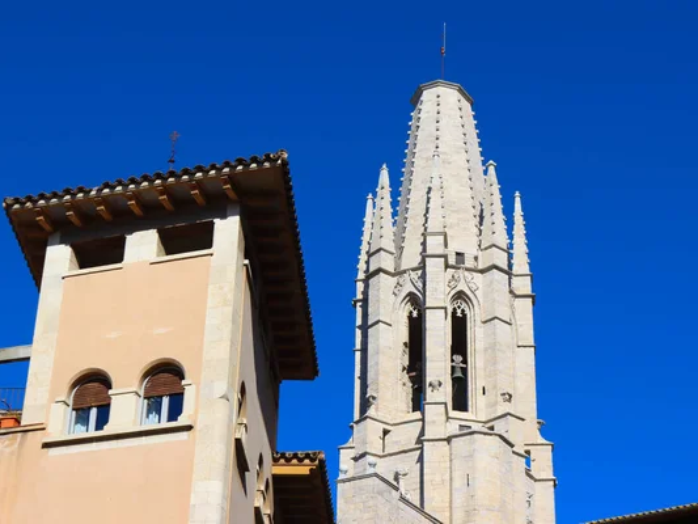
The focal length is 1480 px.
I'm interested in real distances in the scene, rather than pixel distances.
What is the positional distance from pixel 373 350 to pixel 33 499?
49.9 meters

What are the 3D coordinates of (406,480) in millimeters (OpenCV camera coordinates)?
(2577, 9753, 66378)

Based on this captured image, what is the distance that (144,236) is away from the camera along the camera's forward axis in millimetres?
23308

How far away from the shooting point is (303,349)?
2747cm

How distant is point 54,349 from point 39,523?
2.93 meters

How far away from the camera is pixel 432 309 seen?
70505 mm

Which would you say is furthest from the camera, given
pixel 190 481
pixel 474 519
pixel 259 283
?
pixel 474 519

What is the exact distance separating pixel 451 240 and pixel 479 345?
6.87 metres

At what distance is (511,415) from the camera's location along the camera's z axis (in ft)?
221

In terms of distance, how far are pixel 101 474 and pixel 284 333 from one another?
6739mm

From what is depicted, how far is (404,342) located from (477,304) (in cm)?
402

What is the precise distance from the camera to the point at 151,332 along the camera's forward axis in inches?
870

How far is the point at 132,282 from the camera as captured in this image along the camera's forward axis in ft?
74.6

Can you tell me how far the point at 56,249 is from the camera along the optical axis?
23634mm

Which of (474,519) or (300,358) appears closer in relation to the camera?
(300,358)

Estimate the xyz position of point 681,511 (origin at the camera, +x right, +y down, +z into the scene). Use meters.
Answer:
(6.69, 5.01, 29.84)

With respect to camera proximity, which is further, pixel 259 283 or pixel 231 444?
pixel 259 283

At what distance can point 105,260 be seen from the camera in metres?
24.0

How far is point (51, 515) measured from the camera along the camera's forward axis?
20.7 m

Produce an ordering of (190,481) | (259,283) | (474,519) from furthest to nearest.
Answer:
(474,519) > (259,283) > (190,481)

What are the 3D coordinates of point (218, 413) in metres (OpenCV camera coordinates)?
(-1.85, 2.13, 20.92)

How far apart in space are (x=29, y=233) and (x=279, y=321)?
16.3ft

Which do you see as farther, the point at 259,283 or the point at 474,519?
the point at 474,519
